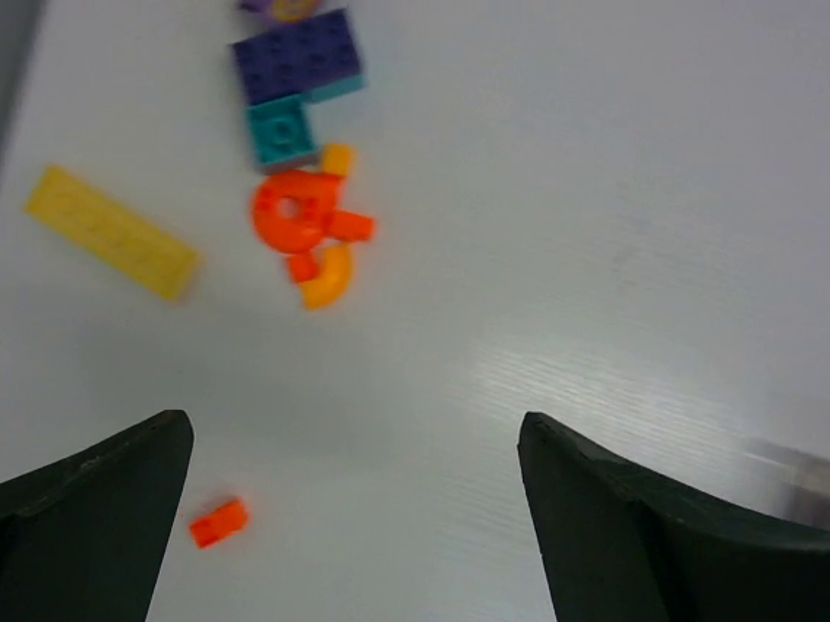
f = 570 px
Q: If the picture were mirrored vertically, on which side of the purple brick at pixel <290, 59> would the small yellow brick at pixel <63, 204> show up, right or left?
A: left
Q: Imagine showing someone this image flipped left-to-right; which object would they see farther right, the purple brick at pixel <290, 59> or the small yellow brick at pixel <63, 204>?
A: the small yellow brick
